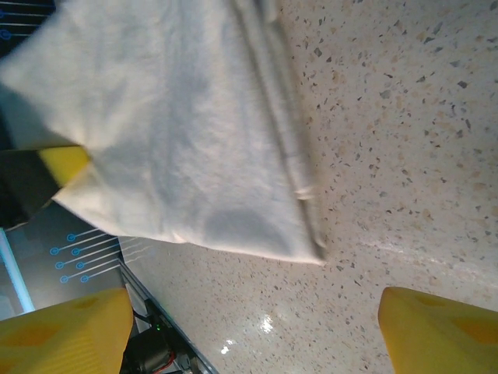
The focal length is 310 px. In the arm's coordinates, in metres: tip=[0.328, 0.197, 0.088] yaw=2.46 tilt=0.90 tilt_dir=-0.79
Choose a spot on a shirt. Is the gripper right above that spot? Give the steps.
Shirt: pixel (179, 132)
Where the gripper would land: (389, 225)
Gap right in the picture ≈ -0.144 m
Gap up in the picture ≈ 0.026 m
Picture right, in the arm's axes = (cos(yaw), sin(yaw)) = (cos(2.46), sin(2.46)) = (-0.777, 0.630)
Picture up, in the arm's axes = (-sin(yaw), cos(yaw)) = (-0.630, -0.777)
Move = gap right × picture right + gap up × picture up = -0.144 × (-0.777, 0.630) + 0.026 × (-0.630, -0.777) = (0.096, -0.111) m
New position = tip + move = (0.328, 0.197) + (0.096, -0.111) = (0.424, 0.086) m
Distance to move = √(0.096² + (-0.111)²) = 0.147 m
Lined up (within 0.02 m)? 0.147 ≥ 0.02, so no
